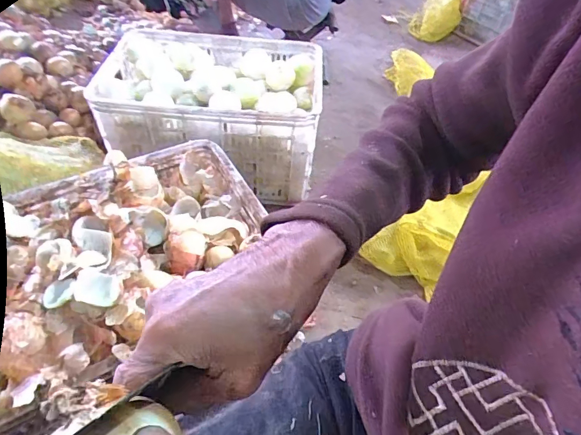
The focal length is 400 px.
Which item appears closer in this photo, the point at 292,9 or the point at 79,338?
the point at 79,338

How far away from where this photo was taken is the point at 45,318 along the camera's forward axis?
52.7 cm

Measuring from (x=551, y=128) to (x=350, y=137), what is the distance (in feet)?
3.83

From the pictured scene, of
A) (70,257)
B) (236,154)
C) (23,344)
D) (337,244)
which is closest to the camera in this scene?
(337,244)

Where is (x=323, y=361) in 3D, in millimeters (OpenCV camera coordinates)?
(31, 132, 371)

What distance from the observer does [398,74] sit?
4.944 ft

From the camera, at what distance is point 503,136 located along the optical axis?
0.917 feet

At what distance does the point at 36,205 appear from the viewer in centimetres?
67.3

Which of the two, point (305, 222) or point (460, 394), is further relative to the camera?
point (305, 222)

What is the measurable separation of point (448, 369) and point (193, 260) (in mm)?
487

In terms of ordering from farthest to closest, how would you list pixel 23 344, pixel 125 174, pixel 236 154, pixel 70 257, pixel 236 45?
pixel 236 45 → pixel 236 154 → pixel 125 174 → pixel 70 257 → pixel 23 344

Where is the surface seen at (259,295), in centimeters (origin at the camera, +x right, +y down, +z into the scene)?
(-1.6, 4.0, 20.5)

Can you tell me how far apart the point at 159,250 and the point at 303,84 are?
0.61 meters

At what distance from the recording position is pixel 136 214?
640 millimetres

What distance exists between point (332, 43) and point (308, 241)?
159.4 cm

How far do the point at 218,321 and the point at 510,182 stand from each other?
0.15 m

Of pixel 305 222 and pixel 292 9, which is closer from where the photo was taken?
pixel 305 222

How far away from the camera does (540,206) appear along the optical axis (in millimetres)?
170

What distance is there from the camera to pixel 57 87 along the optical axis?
116.3 cm

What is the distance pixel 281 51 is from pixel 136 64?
0.38m

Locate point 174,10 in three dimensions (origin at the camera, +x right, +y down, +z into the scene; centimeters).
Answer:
(-38.1, -68.0, 132.9)

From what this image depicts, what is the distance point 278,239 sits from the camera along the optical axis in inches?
9.20

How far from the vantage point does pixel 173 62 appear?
1.03 m
